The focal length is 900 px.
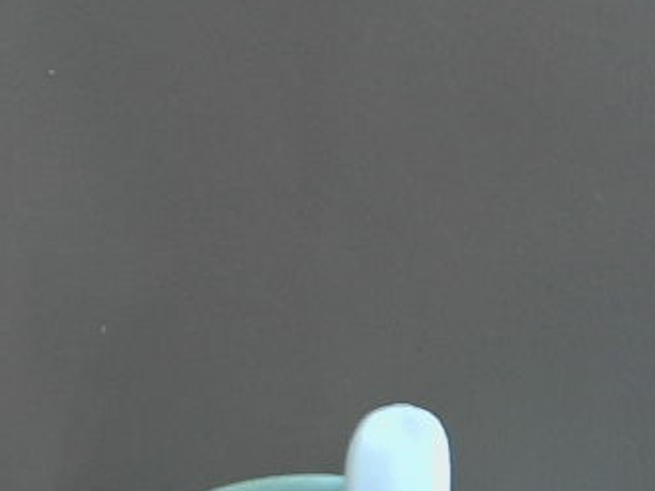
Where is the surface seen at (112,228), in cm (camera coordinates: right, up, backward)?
(-5.9, 0.5, -24.6)

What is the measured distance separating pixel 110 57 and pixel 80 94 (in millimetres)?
13

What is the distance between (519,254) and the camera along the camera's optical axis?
0.723ft

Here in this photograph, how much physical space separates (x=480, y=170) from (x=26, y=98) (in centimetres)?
13.0

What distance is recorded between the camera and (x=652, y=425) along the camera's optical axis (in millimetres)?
210

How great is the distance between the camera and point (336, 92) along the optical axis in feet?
0.77

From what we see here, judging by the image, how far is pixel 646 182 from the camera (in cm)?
21.5

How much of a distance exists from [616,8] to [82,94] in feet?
0.47

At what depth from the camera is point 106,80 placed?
25.0 centimetres

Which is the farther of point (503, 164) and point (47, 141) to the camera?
point (47, 141)

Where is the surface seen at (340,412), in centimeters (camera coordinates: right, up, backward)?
(0.3, -4.2, -22.7)

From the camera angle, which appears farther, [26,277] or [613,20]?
[26,277]

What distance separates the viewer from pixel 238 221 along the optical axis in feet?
0.78

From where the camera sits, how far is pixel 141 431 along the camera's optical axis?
239 millimetres

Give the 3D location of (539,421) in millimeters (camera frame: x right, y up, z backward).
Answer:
(51, -42, -216)

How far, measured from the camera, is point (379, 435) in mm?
157

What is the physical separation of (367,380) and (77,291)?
84 mm

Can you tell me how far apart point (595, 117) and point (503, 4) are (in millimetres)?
37

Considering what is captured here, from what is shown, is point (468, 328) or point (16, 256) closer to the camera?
point (468, 328)

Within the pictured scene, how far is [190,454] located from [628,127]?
138mm

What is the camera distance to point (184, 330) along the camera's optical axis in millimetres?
239
